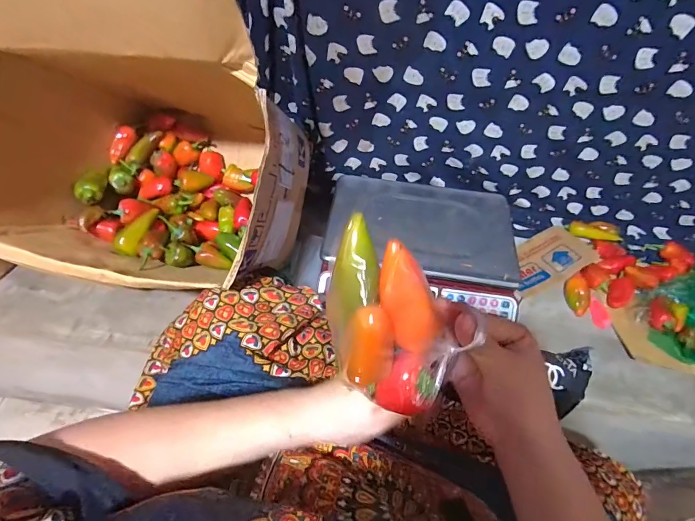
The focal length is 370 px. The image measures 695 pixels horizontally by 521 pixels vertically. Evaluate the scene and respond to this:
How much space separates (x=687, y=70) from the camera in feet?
1.91

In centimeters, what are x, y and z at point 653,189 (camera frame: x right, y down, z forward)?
(62.1, -14.4, 76.3)

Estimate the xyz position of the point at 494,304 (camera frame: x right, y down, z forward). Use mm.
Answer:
(252, 76, 644)

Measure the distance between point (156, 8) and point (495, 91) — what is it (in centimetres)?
50.8

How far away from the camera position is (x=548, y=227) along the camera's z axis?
32.73 inches

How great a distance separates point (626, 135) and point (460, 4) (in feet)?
1.31

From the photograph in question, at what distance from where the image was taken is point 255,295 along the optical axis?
50.0 cm

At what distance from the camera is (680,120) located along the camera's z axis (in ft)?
2.12

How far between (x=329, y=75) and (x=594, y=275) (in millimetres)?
636

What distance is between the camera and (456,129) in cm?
68.7

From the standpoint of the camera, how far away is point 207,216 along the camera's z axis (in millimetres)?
676

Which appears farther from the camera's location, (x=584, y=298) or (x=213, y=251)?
(x=584, y=298)

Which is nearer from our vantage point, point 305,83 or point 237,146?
point 305,83

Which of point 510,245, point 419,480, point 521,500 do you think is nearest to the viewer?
point 521,500

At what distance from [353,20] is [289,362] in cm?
49.4

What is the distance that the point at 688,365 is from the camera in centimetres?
64.7

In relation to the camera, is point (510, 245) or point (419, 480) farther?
point (510, 245)

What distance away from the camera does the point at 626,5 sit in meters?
0.52

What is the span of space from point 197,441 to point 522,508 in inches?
9.82

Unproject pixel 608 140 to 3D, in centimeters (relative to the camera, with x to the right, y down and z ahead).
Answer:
(48.0, -22.1, 69.2)

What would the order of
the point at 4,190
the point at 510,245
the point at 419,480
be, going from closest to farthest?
the point at 419,480 < the point at 4,190 < the point at 510,245

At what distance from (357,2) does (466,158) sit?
34.6cm

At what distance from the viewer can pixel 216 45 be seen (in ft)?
1.31
